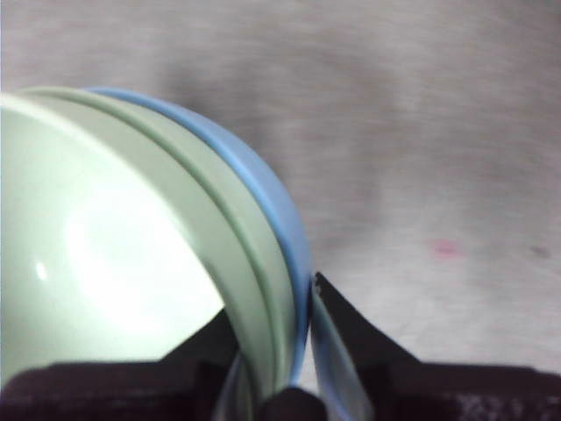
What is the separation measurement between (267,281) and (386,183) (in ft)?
0.360

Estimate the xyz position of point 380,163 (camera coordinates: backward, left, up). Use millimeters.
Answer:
(-188, -44, 22)

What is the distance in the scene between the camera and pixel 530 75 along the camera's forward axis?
169mm

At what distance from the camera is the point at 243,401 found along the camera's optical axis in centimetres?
9.0

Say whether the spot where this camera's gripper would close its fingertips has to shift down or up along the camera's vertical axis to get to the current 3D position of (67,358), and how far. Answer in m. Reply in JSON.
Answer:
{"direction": "down", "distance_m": 0.030}

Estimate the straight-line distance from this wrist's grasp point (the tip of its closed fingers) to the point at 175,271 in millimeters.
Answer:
44

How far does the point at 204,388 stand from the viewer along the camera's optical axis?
61mm

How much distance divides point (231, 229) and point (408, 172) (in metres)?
0.117

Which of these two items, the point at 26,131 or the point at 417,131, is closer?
the point at 26,131

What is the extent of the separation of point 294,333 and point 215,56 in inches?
6.42

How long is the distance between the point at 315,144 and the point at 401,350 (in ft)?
0.423

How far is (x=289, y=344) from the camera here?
0.107 metres

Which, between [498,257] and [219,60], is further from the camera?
[219,60]

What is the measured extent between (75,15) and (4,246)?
0.574 ft

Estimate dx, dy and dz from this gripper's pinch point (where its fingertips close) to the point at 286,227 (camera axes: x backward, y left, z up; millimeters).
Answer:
(21, 0, 21)

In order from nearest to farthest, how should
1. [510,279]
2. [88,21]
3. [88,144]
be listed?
[88,144] < [510,279] < [88,21]

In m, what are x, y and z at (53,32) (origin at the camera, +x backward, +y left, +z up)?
(-0.253, 0.150, 0.113)

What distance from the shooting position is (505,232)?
171 mm

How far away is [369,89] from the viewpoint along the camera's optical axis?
19.0 centimetres

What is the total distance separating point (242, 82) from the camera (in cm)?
21.0

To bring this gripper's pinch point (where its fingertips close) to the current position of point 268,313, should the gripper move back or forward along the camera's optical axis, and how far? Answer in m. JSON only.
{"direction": "back", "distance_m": 0.038}

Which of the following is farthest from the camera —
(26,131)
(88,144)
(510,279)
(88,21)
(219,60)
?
(88,21)

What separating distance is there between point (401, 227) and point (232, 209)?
0.114 metres

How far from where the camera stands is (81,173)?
0.135 metres

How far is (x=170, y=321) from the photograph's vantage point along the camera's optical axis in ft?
0.499

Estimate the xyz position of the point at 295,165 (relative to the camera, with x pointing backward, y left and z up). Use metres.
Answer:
(-0.201, -0.004, 0.022)

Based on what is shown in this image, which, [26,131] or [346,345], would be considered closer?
[346,345]
